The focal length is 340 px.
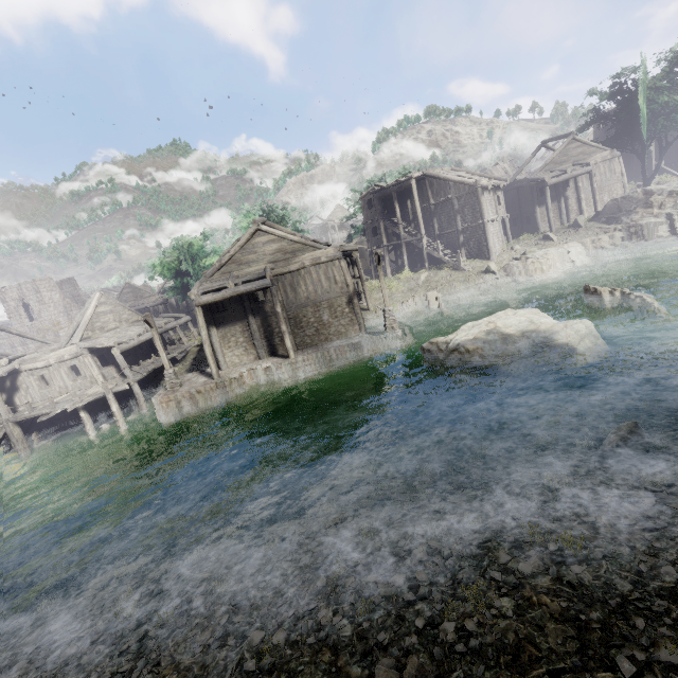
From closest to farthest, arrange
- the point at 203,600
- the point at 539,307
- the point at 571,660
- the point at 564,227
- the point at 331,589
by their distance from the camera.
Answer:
the point at 571,660
the point at 331,589
the point at 203,600
the point at 539,307
the point at 564,227

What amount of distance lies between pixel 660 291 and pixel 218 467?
22.6 metres

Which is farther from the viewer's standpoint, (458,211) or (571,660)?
(458,211)

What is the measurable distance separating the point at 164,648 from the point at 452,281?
2870cm

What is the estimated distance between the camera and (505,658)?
402cm

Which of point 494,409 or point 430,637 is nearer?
point 430,637

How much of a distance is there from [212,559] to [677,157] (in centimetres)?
6144

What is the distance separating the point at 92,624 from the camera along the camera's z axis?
6.93 metres

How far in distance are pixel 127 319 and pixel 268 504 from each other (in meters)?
25.1

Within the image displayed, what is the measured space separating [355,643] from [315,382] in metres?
14.5

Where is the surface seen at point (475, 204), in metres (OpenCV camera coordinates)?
(12.08, -11.89, 30.08)

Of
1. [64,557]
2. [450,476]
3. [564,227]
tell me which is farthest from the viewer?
[564,227]

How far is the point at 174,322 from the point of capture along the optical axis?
30812 mm

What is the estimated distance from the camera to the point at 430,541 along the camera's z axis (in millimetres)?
6320

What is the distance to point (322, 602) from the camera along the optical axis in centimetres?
568

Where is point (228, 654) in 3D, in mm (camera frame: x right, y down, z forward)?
(-1714, 4881, 5250)

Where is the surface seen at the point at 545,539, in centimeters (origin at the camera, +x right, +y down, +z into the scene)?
(341, 332, 561)

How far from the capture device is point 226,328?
22.2 meters

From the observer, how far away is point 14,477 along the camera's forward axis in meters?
18.5

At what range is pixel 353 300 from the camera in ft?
75.7

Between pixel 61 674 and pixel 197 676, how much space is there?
2879 mm

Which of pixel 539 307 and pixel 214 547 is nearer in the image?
pixel 214 547

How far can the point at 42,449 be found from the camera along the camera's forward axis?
21.5 metres
